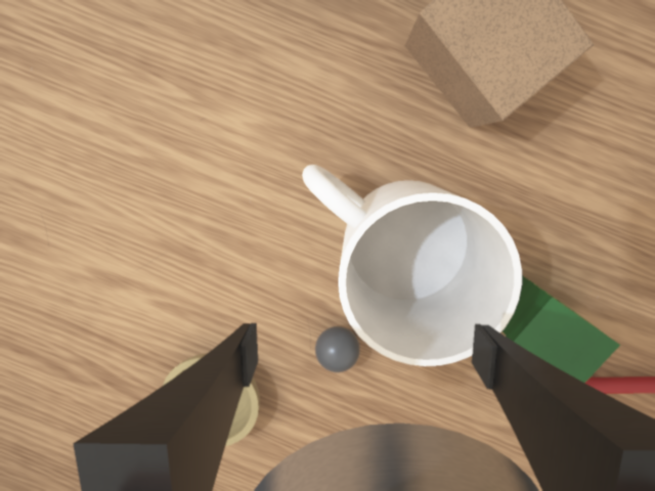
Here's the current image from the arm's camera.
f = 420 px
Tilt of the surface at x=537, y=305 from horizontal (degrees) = 89 deg
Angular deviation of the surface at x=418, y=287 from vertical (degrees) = 90 deg
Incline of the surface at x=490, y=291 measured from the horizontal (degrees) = 90 deg
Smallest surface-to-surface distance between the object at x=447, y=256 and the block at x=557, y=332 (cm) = 3.0 cm
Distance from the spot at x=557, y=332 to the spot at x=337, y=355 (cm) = 12.4 cm
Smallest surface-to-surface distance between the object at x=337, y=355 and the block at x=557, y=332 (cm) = 8.5 cm
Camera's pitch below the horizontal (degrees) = 77 deg
